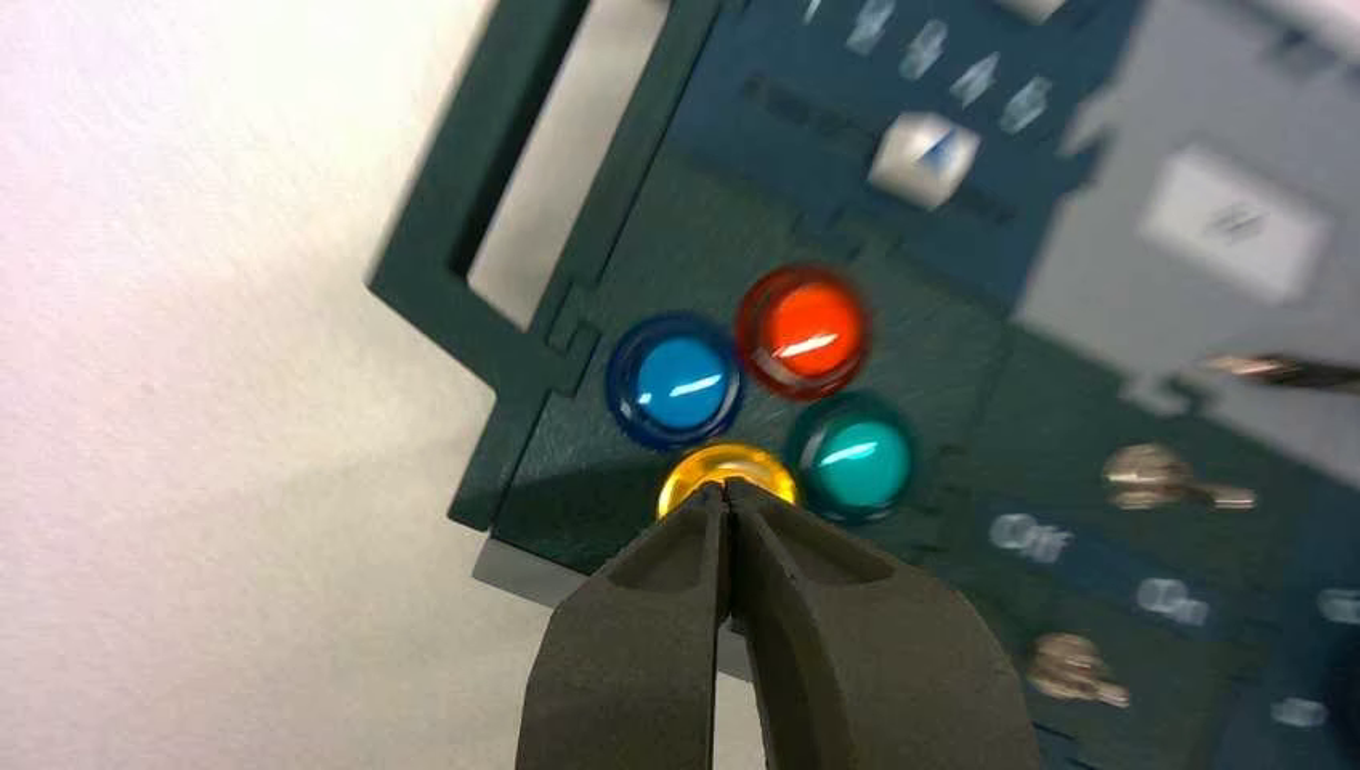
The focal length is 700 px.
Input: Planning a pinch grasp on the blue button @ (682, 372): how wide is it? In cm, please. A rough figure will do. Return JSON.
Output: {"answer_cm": 2}
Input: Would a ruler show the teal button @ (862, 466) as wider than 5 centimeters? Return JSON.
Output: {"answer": false}
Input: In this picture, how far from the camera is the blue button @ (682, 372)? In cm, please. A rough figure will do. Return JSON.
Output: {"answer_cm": 16}
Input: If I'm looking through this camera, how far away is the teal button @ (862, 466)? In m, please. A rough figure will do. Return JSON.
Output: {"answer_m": 0.16}
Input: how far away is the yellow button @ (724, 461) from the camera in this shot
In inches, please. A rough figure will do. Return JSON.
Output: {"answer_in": 6}
